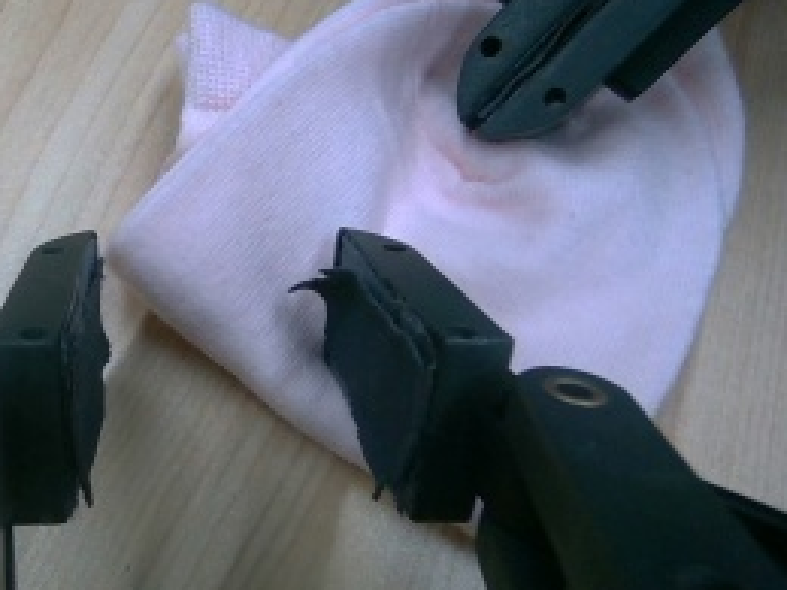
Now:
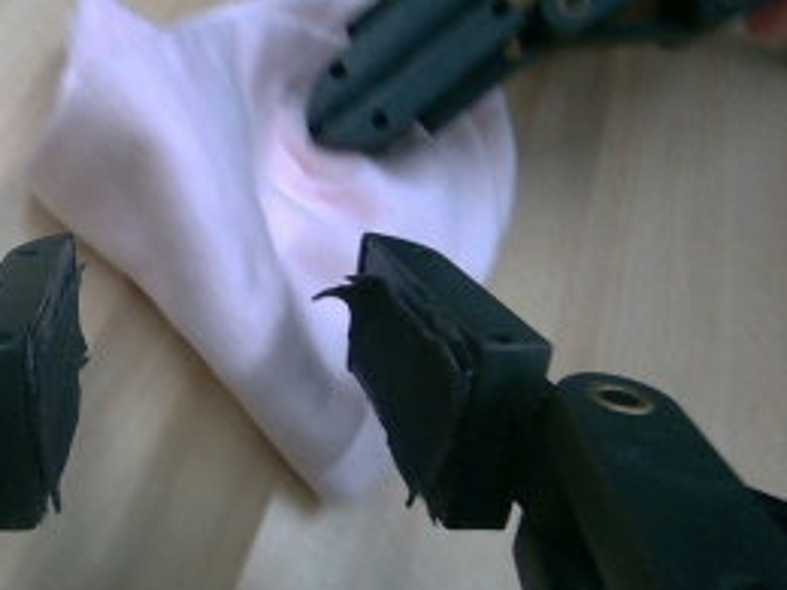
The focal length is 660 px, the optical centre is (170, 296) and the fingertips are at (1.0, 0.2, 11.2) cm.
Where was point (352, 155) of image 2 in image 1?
[519, 146]
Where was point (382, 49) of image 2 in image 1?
[546, 8]
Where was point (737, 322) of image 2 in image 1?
out of view
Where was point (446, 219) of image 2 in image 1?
[642, 212]
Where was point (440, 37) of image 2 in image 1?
out of view
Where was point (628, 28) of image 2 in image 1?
out of view
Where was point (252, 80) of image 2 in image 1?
[382, 75]
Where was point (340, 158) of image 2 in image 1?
[504, 152]
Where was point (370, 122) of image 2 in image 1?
[541, 100]
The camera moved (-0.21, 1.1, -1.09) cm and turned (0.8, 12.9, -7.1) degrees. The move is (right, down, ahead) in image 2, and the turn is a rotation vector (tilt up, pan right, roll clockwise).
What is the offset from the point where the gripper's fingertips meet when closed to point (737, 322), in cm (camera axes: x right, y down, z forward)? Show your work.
Match in image 1: out of view, so can't triangulate
Estimated depth: about 15.9 cm
Right of the camera = (x - centre x) * depth / focal length = (737 - 170) * 15.9 / 660 = 13.7 cm
Down from the camera = (y - centre y) * depth / focal length = (322 - 296) * 15.9 / 660 = 0.6 cm
Offset = (right, down, depth) - fingertips = (13.7, 0.6, 15.9) - (1.0, 0.2, 11.2) = (12.7, 0.4, 4.7) cm
Between the fingers? no
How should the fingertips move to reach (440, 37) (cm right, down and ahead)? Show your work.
Match in image 1: out of view, so can't triangulate
Estimated depth: about 12.0 cm
Right of the camera = (x - centre x) * depth / focal length = (440 - 170) * 12.0 / 660 = 4.9 cm
Down from the camera = (y - centre y) * depth / focal length = (37 - 296) * 12.0 / 660 = -4.7 cm
Offset = (right, down, depth) - fingertips = (4.9, -4.7, 12.0) - (1.0, 0.2, 11.2) = (3.9, -4.9, 0.8) cm
Between the fingers? no
